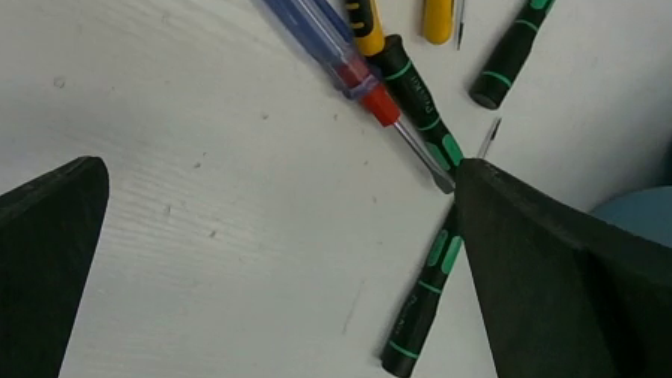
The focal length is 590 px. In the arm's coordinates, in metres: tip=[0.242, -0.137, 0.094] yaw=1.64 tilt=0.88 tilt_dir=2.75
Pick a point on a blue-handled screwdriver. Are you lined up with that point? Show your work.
Blue-handled screwdriver: pixel (314, 32)
Spot straight below the gripper: (173, 120)
Gap right in the picture ≈ 0.058 m
Gap up in the picture ≈ 0.035 m
Picture right, in the arm's axes = (cos(yaw), sin(yaw)) = (cos(1.64), sin(1.64)) = (-0.069, 0.998)
Picture up, in the arm's axes = (-sin(yaw), cos(yaw)) = (-0.998, -0.069)
Move = gap right × picture right + gap up × picture up = 0.058 × (-0.069, 0.998) + 0.035 × (-0.998, -0.069) = (-0.039, 0.055) m
New position = tip + move = (0.242, -0.137) + (-0.039, 0.055) = (0.203, -0.082) m
Distance to move = √((-0.039)² + 0.055²) = 0.067 m
Lined up (within 0.02 m)? 0.067 ≥ 0.02, so no
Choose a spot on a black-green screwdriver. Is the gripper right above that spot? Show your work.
Black-green screwdriver: pixel (418, 94)
Spot straight below the gripper: (173, 120)
Gap right in the picture ≈ 0.114 m
Gap up in the picture ≈ 0.005 m
Picture right, in the arm's axes = (cos(yaw), sin(yaw)) = (cos(1.64), sin(1.64)) = (-0.069, 0.998)
Picture up, in the arm's axes = (-sin(yaw), cos(yaw)) = (-0.998, -0.069)
Move = gap right × picture right + gap up × picture up = 0.114 × (-0.069, 0.998) + 0.005 × (-0.998, -0.069) = (-0.013, 0.113) m
New position = tip + move = (0.242, -0.137) + (-0.013, 0.113) = (0.229, -0.024) m
Distance to move = √((-0.013)² + 0.113²) = 0.114 m
Lined up (within 0.02 m)? 0.114 ≥ 0.02, so no
